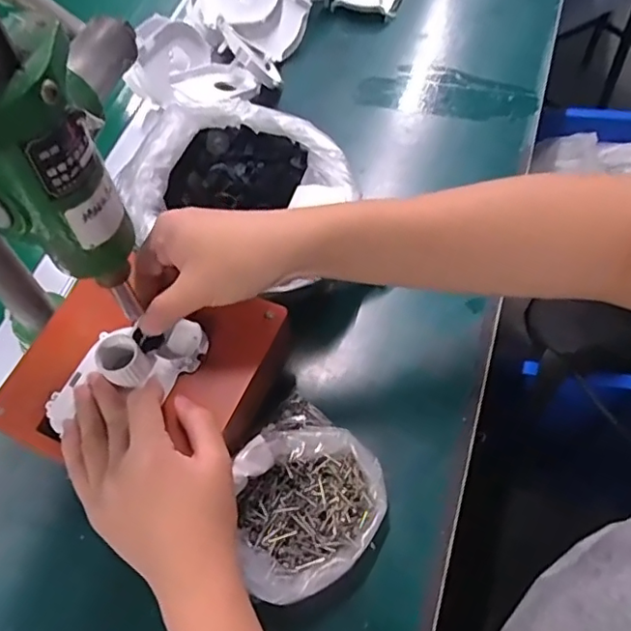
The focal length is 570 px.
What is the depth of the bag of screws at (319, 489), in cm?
37.6
